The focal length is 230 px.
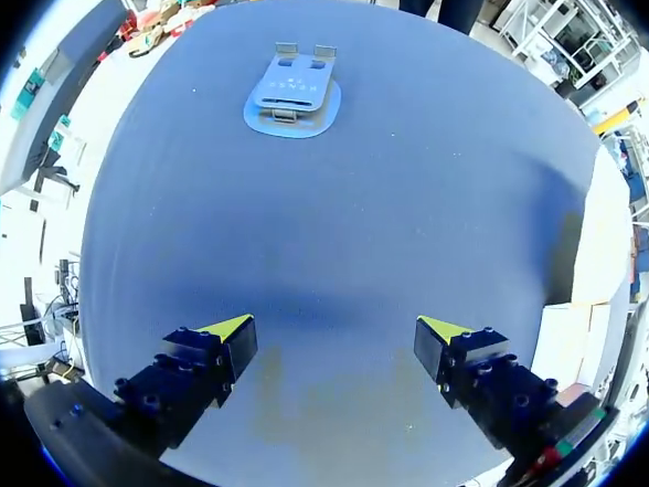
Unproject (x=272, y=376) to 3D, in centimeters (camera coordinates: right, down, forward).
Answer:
(-3.9, 9.7, 14.8)

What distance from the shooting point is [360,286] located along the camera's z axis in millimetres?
159

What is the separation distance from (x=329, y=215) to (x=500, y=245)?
0.158m

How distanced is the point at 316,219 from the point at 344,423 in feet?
0.536

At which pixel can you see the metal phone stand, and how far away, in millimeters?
(293, 87), 159 millimeters

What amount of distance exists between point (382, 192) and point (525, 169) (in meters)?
0.193

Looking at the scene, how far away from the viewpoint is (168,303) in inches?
5.92

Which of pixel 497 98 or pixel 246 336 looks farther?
pixel 497 98

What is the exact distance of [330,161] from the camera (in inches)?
6.73

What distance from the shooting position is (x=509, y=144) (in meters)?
0.186

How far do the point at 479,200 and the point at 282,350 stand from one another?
20.5 centimetres

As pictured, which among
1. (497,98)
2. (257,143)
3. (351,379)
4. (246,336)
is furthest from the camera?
(497,98)

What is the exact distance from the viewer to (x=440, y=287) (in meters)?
0.162

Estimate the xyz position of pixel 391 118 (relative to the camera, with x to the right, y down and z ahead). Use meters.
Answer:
(0.058, -0.111, 0.180)

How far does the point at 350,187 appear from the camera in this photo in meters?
0.169

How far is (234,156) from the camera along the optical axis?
168mm

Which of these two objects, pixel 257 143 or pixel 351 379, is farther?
pixel 257 143

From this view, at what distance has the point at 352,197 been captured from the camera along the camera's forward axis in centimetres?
16.8
